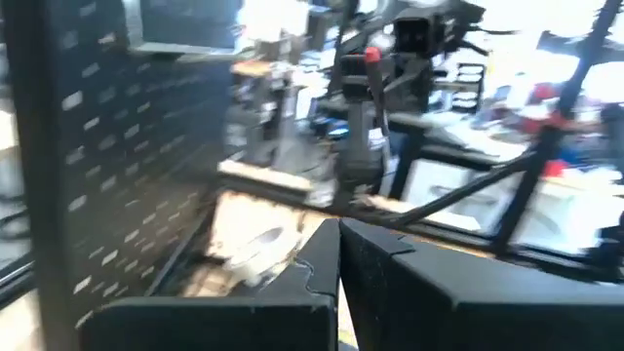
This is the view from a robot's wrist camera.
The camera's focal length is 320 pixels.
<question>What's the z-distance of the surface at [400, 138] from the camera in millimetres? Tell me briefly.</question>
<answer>Somewhere near 1267 millimetres.</answer>
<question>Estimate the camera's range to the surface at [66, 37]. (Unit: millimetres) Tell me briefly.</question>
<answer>Estimated at 128 millimetres.</answer>
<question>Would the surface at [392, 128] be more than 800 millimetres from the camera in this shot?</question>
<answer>yes</answer>
